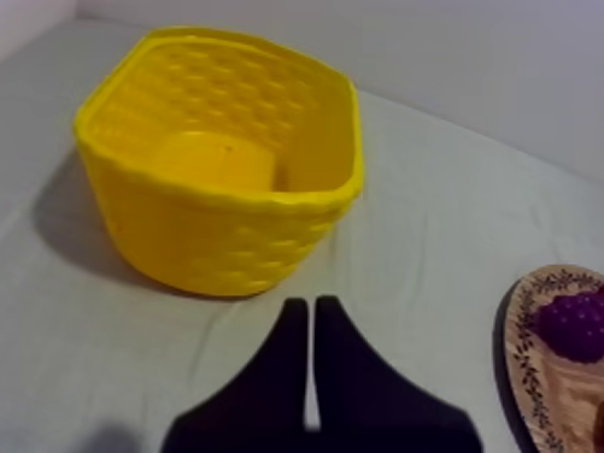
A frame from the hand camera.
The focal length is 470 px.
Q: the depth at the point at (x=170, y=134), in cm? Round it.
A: approx. 45 cm
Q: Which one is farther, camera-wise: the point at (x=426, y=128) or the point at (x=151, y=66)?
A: the point at (x=426, y=128)
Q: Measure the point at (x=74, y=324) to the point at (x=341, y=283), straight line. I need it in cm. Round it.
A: approx. 22 cm
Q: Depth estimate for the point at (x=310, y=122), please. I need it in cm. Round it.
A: approx. 44 cm
